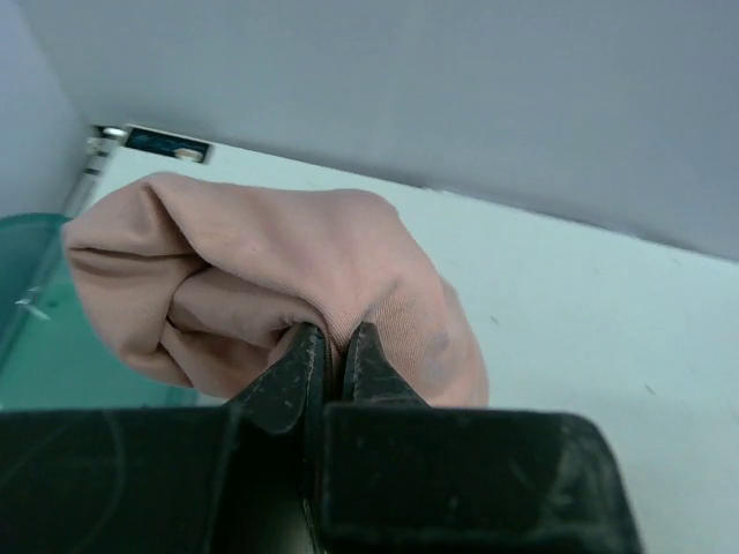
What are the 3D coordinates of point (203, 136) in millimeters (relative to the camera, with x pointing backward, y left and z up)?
(-594, 207, 190)

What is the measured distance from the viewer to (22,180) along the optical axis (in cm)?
49.3

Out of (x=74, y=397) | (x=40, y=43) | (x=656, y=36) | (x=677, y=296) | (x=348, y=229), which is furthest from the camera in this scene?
(x=677, y=296)

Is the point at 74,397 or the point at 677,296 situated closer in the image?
the point at 74,397

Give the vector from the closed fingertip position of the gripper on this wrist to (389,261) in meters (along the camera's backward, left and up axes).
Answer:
(0.000, -0.015, 0.023)

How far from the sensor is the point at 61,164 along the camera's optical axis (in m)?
0.557

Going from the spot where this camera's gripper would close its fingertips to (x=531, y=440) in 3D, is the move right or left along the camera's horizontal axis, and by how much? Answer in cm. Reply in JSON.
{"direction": "right", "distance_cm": 1.8}

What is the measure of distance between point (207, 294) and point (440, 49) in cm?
38.5

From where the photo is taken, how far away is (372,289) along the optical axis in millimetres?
140

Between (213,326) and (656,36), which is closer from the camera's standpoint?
(213,326)

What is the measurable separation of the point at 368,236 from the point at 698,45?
1.400 ft

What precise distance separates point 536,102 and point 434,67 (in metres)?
0.115

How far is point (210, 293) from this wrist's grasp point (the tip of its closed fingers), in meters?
0.048

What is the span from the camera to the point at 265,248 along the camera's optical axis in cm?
14.2

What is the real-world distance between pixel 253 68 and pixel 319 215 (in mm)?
402

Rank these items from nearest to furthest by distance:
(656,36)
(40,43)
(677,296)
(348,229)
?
(348,229)
(656,36)
(40,43)
(677,296)

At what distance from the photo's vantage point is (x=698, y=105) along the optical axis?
447mm

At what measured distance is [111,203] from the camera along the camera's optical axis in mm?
152

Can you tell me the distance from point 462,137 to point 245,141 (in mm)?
278

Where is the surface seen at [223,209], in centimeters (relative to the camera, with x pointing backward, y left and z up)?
(-14.9, 4.5, 2.4)

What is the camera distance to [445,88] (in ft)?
1.559

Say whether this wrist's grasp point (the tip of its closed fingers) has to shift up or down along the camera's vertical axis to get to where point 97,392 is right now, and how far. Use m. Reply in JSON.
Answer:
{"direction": "down", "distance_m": 0.095}

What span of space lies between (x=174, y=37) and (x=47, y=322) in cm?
32.3

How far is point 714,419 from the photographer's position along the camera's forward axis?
21.37 inches

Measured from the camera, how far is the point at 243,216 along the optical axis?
0.150 meters

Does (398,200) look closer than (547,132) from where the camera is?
No

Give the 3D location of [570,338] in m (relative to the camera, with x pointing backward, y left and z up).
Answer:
(-0.558, -0.260, -0.071)
